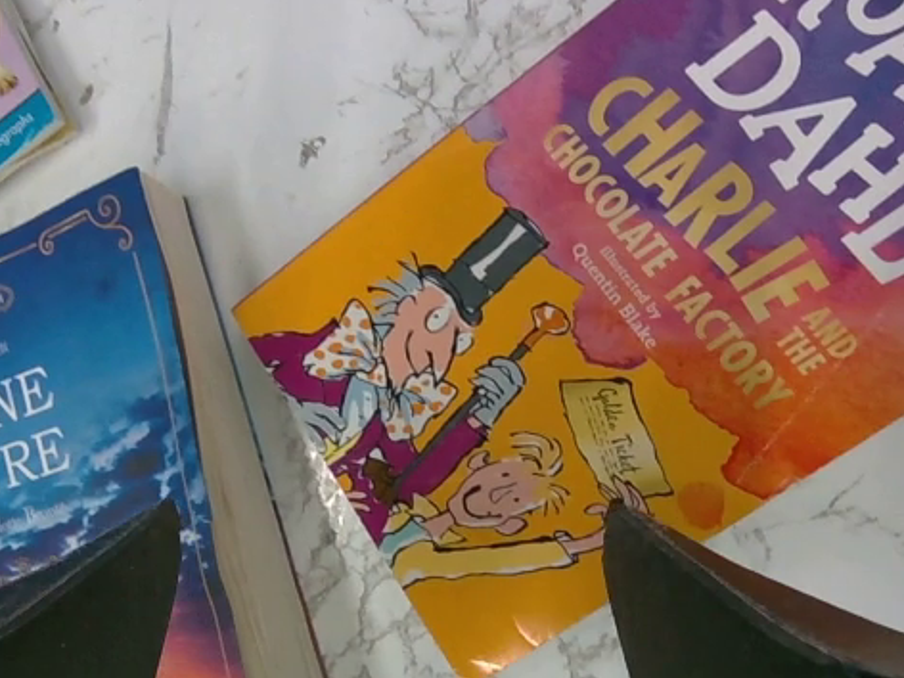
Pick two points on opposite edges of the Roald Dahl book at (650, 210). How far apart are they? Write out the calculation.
Physical size ≈ 12.8 cm
Endpoints: (554, 52), (811, 474)
Apparent size = √((811 - 554)² + (474 - 52)²) = 494 px
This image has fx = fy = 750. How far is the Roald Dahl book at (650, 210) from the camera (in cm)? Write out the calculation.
Depth = focal length · physical size / apparent size = 750 · 12.8 / 494 = 19.4 cm
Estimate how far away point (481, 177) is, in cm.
20.6
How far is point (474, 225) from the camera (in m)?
0.206
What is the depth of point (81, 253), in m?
0.217
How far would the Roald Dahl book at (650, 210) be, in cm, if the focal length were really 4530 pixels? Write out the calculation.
Depth = focal length · physical size / apparent size = 4530 · 12.8 / 494 = 117.4 cm
